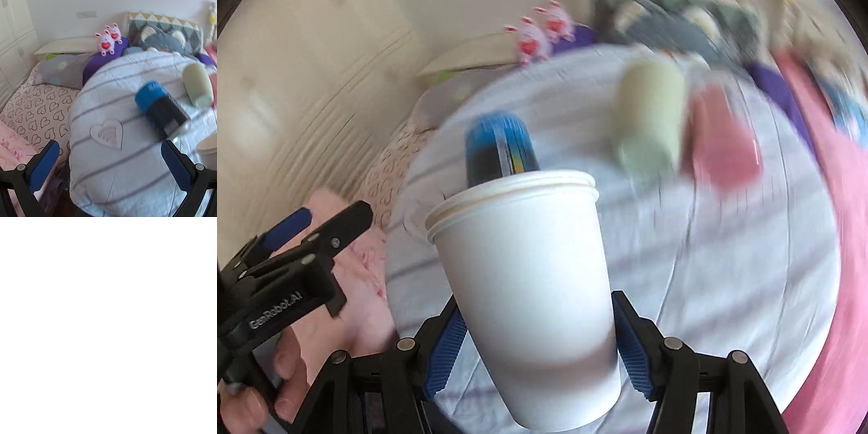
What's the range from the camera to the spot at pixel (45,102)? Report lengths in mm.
911
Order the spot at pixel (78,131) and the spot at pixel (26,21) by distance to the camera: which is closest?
spot at pixel (78,131)
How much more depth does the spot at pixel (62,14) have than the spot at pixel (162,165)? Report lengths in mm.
930
